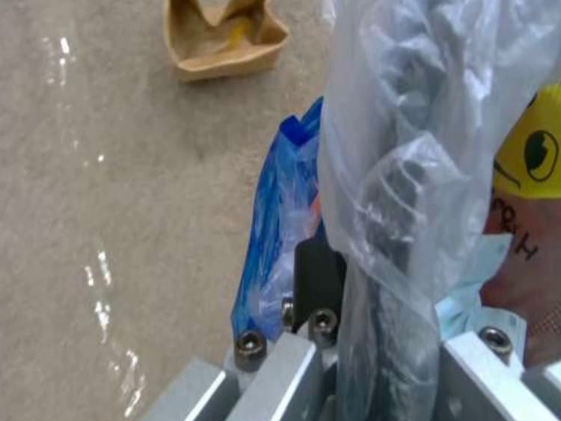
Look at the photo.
Euclidean point (120,406)–point (453,93) (inches)	15.5
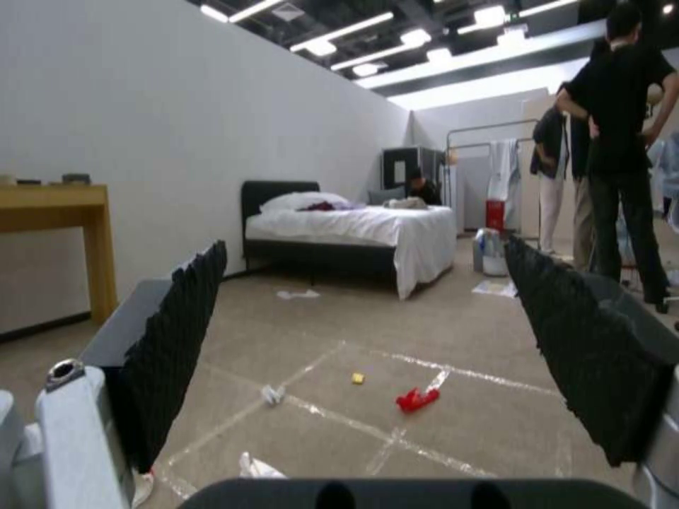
Euclidean point (245,139)–point (404,273) (inches)	88.6
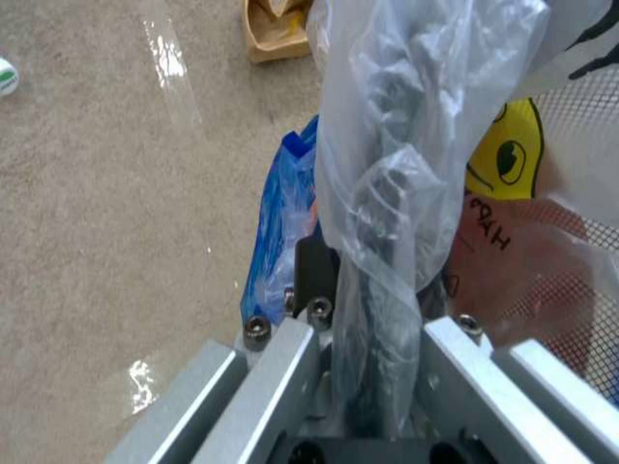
Euclidean point (80,385)–point (109,341) (inches)	1.8
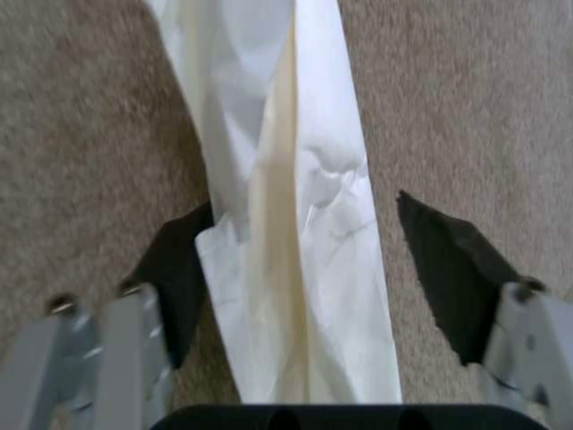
Euclidean point (567,161)–point (505,242) (inches)	4.3
